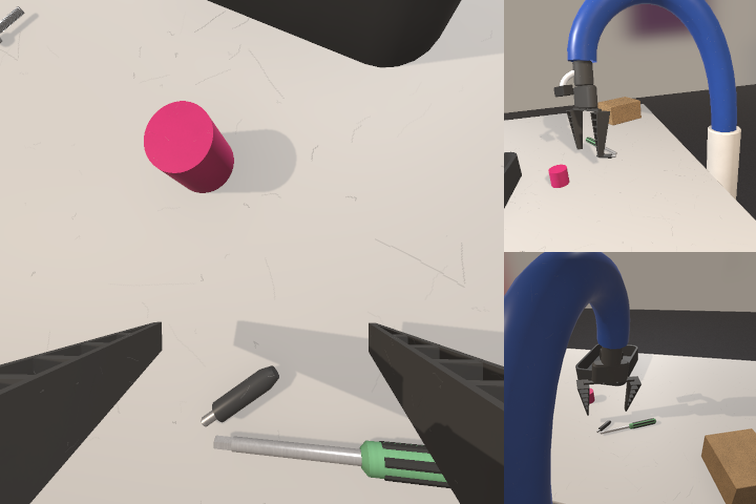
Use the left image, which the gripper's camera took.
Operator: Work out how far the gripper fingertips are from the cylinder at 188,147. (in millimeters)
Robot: About 102 millimeters straight-line.
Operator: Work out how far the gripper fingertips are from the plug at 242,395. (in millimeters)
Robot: About 38 millimeters straight-line.
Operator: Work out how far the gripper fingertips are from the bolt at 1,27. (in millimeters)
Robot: About 294 millimeters straight-line.
